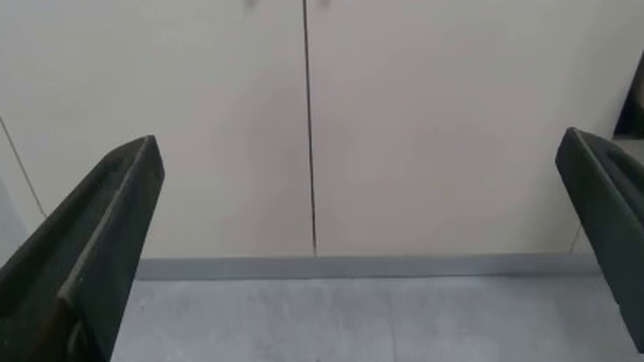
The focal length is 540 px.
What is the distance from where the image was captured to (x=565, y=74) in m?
0.679

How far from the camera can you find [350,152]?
0.753 metres

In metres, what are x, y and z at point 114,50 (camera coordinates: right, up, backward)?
(-0.249, 0.157, -0.642)

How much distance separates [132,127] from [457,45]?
0.429m

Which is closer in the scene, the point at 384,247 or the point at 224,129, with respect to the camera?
the point at 224,129

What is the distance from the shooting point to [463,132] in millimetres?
733

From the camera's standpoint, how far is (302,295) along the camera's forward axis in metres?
0.950

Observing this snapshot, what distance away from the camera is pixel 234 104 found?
69.8 cm

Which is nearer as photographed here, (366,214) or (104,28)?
(104,28)

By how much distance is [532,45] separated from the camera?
651 mm

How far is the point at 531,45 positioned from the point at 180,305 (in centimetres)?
69.0

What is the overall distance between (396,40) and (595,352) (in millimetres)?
611

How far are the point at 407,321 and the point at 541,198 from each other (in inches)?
11.77

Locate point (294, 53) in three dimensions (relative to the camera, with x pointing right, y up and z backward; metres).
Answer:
(-0.035, 0.155, -0.654)

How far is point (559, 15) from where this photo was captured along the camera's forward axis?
627mm

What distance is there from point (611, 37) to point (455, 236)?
369 mm

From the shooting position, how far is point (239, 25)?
628 millimetres

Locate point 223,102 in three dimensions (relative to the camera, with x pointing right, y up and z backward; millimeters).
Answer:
(-128, 101, -695)

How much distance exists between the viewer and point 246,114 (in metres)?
0.708

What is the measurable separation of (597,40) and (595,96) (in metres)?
0.082

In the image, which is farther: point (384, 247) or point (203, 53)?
point (384, 247)
